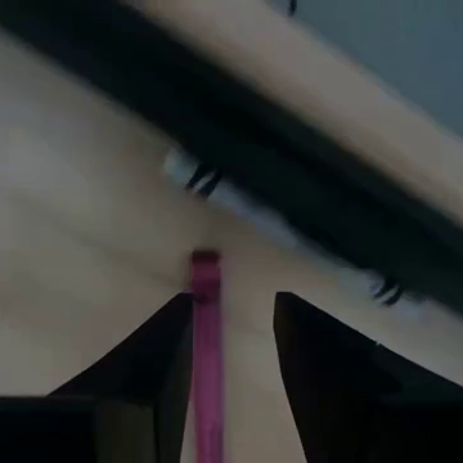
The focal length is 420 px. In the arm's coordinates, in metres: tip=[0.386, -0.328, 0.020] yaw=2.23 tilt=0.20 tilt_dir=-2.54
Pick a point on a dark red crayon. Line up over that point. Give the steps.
Dark red crayon: at (206, 340)
Going straight down, the gripper lands at: (234, 288)
Error right in the picture ≈ -0.008 m
Error up in the picture ≈ -0.015 m
Picture right, in the arm's axes = (cos(yaw), sin(yaw)) = (cos(2.23), sin(2.23)) = (-0.612, 0.790)
Picture up, in the arm's axes = (-sin(yaw), cos(yaw)) = (-0.790, -0.612)
Move = error right · picture right + error up · picture up = -0.008 · (-0.612, 0.790) + (-0.015) · (-0.790, -0.612) = (0.017, 0.003) m
Goal = tip + move = (0.386, -0.328) + (0.017, 0.003) = (0.403, -0.325) m
Length of the move = √(0.017² + 0.003²) = 0.017 m
Already lined up (within 0.02 m)? 0.017 < 0.02, so yes
